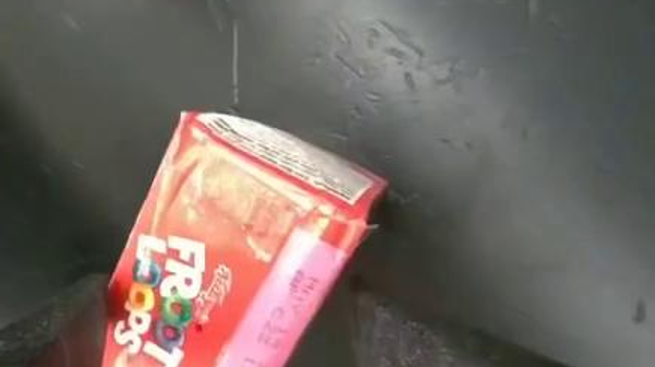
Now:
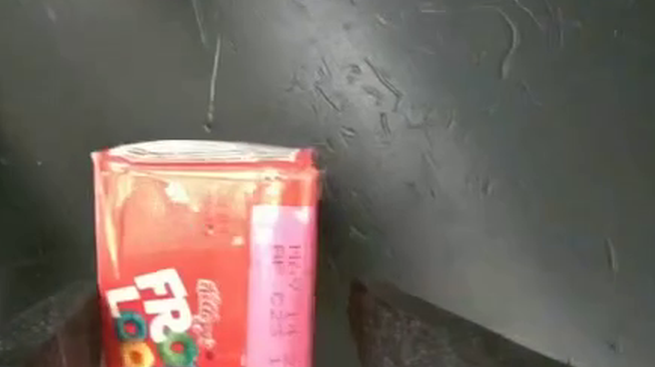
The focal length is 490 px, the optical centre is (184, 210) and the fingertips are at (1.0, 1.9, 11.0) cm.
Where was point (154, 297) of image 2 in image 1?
[177, 258]
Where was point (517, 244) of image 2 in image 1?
[564, 186]
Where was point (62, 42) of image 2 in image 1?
[84, 47]
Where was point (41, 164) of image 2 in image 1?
[83, 168]
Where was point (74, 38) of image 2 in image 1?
[95, 41]
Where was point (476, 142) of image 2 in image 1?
[508, 86]
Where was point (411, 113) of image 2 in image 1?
[436, 69]
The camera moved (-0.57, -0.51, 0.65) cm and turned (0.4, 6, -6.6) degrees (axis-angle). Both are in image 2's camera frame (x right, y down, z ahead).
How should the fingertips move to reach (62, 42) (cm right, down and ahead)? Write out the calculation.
Match in image 1: (84, 47)
Lens distortion: small, but the parallax is too slight for a reliable depth
Estimated depth ≈ 21.5 cm
Right of the camera = (x − centre x) × depth / focal length = (62 − 184) × 21.5 / 490 = -5.4 cm
Down from the camera = (y − centre y) × depth / focal length = (42 − 210) × 21.5 / 490 = -7.4 cm
From the fingertips = (right, down, depth) − fingertips = (-5.4, -7.4, 21.5) − (1.0, 1.9, 11.0) = (-6.4, -9.3, 10.5) cm
Would the fingertips close on that exact spot? no
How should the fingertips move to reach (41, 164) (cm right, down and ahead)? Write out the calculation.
Match in image 1: (83, 168)
Lens distortion: small
Without the rotation = (83, 168) rotated by (-0.4, -6, 6.6) degrees = (34, 156)
Parallax in y = 156 − 164 = -8 px, too small to triangulate
Estimated depth ≈ 22.4 cm
Right of the camera = (x − centre x) × depth / focal length = (41 − 184) × 22.4 / 490 = -6.5 cm
Down from the camera = (y − centre y) × depth / focal length = (164 − 210) × 22.4 / 490 = -2.1 cm
From the fingertips = (right, down, depth) − fingertips = (-6.5, -2.1, 22.4) − (1.0, 1.9, 11.0) = (-7.5, -4.0, 11.4) cm
Would the fingertips close on that exact spot? no
